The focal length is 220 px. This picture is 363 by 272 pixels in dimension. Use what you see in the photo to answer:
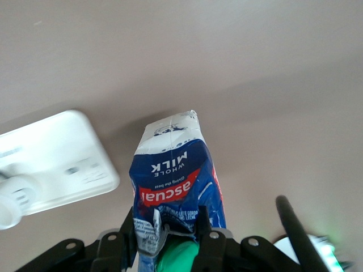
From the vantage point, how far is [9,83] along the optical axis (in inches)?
18.01

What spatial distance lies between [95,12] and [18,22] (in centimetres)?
15.0

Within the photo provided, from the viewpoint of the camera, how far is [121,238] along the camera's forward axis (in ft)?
0.376

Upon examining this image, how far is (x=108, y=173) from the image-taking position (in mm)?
535

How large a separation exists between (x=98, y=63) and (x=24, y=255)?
65.0cm

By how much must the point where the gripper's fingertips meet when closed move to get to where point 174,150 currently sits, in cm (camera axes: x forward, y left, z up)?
(0.7, -0.5, 4.9)

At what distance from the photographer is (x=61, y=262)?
0.315 feet

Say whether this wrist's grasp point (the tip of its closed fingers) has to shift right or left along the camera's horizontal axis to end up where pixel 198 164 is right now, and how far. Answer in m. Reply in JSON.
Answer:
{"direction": "right", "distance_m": 0.022}

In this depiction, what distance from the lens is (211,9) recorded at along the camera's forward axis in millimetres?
393

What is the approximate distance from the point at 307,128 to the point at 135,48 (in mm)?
400

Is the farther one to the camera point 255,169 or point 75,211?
point 75,211

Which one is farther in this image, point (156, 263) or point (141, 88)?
point (141, 88)

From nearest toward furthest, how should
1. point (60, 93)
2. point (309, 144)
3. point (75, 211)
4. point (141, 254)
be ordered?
point (141, 254) → point (60, 93) → point (309, 144) → point (75, 211)

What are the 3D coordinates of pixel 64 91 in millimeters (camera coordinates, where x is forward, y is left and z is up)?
(461, 251, 96)

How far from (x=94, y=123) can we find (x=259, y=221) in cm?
48.8

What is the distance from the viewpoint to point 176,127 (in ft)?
0.668

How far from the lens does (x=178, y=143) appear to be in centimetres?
17.8

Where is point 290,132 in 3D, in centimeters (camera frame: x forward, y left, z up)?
(48.3, -23.7, 0.9)

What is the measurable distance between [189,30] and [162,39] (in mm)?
53

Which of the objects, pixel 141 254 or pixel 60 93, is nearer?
pixel 141 254

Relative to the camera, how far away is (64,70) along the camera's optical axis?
44.4 centimetres

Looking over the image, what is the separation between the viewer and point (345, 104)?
1.490 ft

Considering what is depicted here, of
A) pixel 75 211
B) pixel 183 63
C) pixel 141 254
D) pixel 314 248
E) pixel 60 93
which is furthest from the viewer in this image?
pixel 75 211

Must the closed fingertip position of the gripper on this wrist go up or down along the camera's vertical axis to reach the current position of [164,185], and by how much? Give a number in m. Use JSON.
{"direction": "up", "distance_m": 0.029}

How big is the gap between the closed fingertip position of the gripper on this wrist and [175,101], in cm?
32.9

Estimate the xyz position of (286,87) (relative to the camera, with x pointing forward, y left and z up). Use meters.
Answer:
(0.444, -0.211, 0.101)

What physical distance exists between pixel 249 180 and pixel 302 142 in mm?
148
